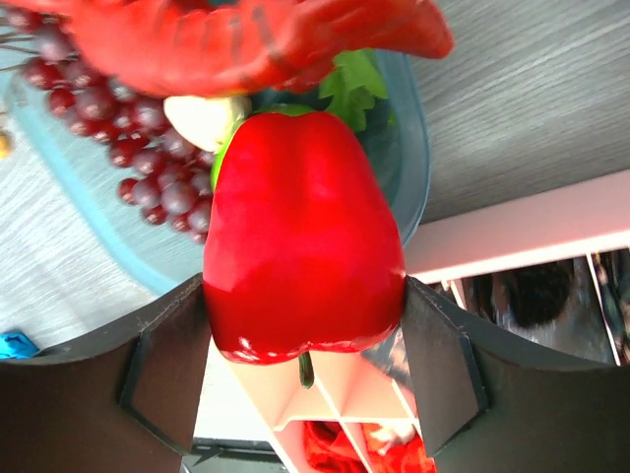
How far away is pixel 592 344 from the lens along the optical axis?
6.60 inches

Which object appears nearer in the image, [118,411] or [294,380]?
[118,411]

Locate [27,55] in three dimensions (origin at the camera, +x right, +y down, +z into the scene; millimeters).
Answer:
(-184, -114, 242)

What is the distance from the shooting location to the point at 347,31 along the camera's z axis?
10.7 cm

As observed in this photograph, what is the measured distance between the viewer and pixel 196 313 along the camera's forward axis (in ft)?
0.326

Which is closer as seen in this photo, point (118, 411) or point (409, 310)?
point (118, 411)

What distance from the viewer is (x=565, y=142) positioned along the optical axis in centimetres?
20.4

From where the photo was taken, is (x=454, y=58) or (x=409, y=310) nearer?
(x=409, y=310)

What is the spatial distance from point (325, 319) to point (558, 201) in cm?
14.9

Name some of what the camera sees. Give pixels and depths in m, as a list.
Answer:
- glossy red pepper (300, 237): 0.121 m
- blue tray (418, 168): 0.164 m

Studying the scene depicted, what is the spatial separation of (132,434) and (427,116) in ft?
0.711

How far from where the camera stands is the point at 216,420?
102 mm

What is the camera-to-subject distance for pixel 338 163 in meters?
0.138

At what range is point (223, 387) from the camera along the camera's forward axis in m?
0.110

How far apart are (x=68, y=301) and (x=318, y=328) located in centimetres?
53.7

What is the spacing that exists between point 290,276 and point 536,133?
0.171 metres

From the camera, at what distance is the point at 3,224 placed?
1.630ft

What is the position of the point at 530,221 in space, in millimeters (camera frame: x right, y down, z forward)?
(104, -7, 186)
